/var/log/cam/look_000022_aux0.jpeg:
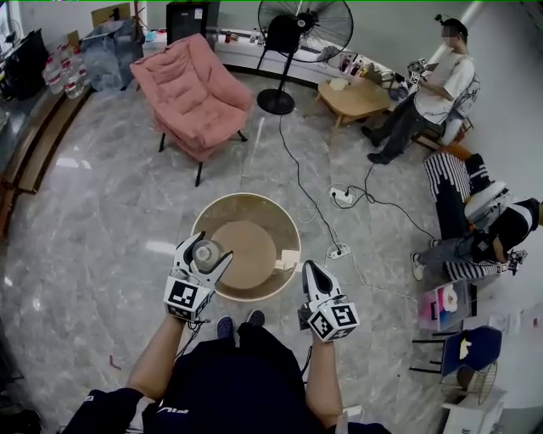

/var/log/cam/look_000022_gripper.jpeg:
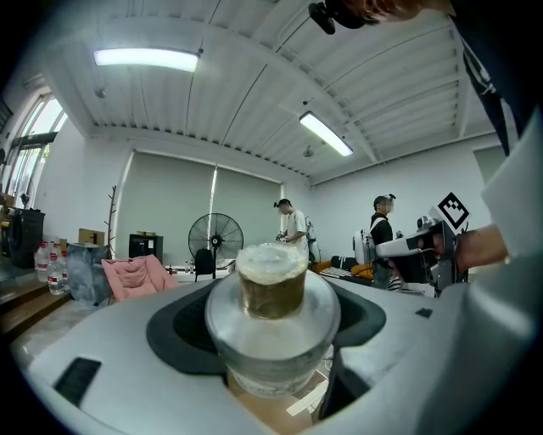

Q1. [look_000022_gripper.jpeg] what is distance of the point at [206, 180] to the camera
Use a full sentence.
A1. Relative to the camera, the point at [206, 180] sits at a depth of 2.5 m.

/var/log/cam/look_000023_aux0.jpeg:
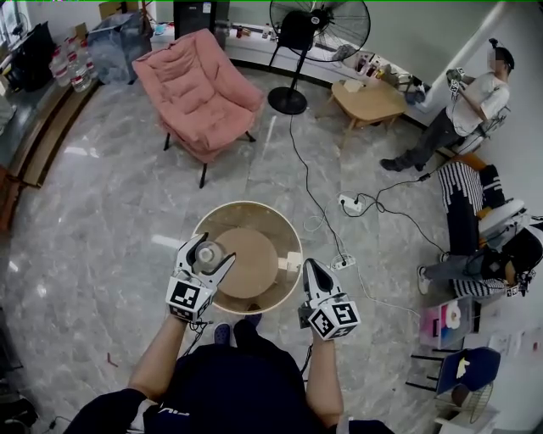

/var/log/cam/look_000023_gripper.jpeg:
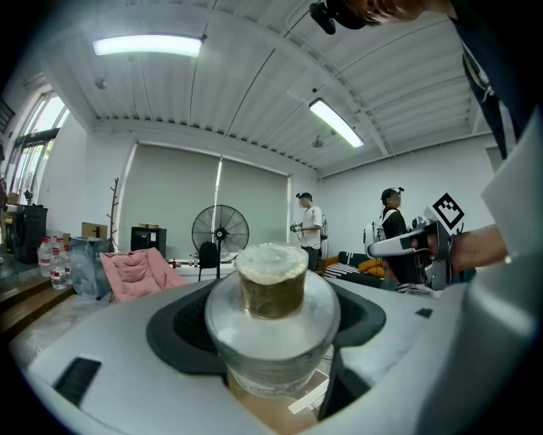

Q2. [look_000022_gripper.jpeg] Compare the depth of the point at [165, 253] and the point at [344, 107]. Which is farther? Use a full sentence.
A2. Depth comparison of the point at [165, 253] and the point at [344, 107]: the farther is the point at [165, 253].

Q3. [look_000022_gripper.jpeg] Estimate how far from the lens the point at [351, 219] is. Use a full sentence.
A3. The point at [351, 219] appears at a camera distance of 2.9 m.

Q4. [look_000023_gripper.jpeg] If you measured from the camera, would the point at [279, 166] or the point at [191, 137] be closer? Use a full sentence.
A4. For the point at [279, 166] versus the point at [191, 137], closer to the camera is the point at [191, 137].

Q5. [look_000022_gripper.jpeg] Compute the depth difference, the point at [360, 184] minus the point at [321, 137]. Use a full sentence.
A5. Measured from the camera, the point at [360, 184] sits behind the point at [321, 137] by 1.2 m.

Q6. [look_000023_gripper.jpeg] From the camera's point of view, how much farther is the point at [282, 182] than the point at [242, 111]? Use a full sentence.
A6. Taking the point at [242, 111] as the reference, the point at [282, 182] is farther away by 1.7 m.

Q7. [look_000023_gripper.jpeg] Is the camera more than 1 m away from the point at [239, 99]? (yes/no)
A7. Yes

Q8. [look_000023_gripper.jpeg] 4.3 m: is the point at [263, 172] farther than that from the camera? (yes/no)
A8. No

